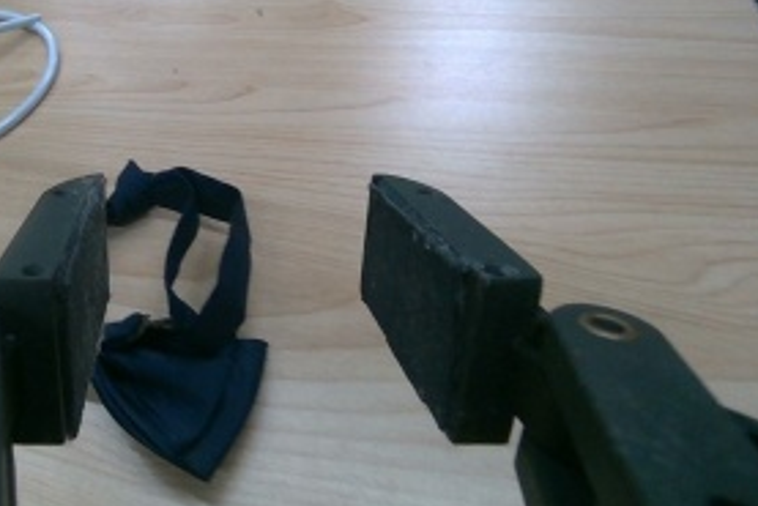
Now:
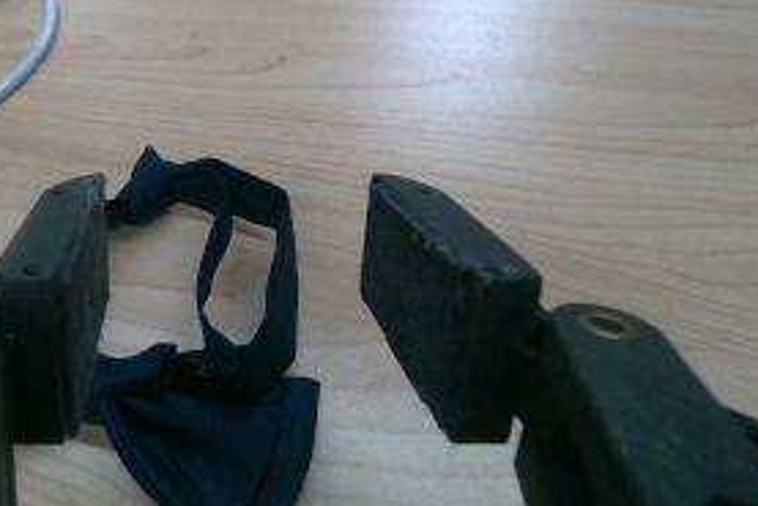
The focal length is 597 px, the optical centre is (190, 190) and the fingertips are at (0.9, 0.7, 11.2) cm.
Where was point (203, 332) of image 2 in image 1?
[170, 303]
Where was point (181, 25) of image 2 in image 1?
[164, 63]
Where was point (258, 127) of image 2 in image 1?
[229, 145]
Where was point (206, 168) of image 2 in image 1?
[178, 175]
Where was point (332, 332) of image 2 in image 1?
[281, 305]
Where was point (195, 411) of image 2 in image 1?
[162, 363]
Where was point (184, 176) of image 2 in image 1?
[160, 183]
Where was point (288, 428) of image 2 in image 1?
[237, 374]
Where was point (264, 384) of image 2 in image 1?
[218, 341]
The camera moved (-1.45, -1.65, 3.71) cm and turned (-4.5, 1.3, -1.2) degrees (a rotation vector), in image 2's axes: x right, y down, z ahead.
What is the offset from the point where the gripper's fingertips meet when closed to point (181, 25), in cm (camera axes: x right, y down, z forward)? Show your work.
Same point in image 1: (164, 63)
Lens distortion: small
Corrected for the turn = (164, 63) rotated by (4.5, -1.3, 1.2) degrees = (153, 12)
Disparity in x = 153 - 181 = -28 px
Pixels from centre = 153 - 190 = -37 px
Depth = (focal length * move right - pixels from centre * move ahead) / disparity = (597 * (-1.45) - (-37) * 3.71) / (-28) = (-865.65 - (-137.27)) / (-28) = -728.38 / (-28) = 26.0 cm
Right of the camera = (x - centre x) * depth / focal length = (181 - 190) * 26.0 / 597 = -0.4 cm
Down from the camera = (y - centre y) * depth / focal length = (25 - 190) * 26.0 / 597 = -7.2 cm
Offset = (right, down, depth) - fingertips = (-0.4, -7.2, 26.0) - (0.9, 0.7, 11.2) = (-1.3, -7.9, 14.8) cm
Between the fingers? no
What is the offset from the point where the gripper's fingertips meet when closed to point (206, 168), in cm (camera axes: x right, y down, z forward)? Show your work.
Same point in image 1: (178, 175)
Lens distortion: small
Corrected for the turn = (178, 175) rotated by (4.5, -1.3, 1.2) degrees = (165, 127)
Disparity in x = 165 - 206 = -41 px
Pixels from centre = 165 - 190 = -25 px
Depth = (focal length * move right - pixels from centre * move ahead) / disparity = (597 * (-1.45) - (-25) * 3.71) / (-41) = (-865.65 - (-92.75)) / (-41) = -772.9 / (-41) = 18.9 cm
Right of the camera = (x - centre x) * depth / focal length = (206 - 190) * 18.9 / 597 = 0.5 cm
Down from the camera = (y - centre y) * depth / focal length = (168 - 190) * 18.9 / 597 = -0.7 cm
Offset = (right, down, depth) - fingertips = (0.5, -0.7, 18.9) - (0.9, 0.7, 11.2) = (-0.4, -1.4, 7.7) cm
Between the fingers? no
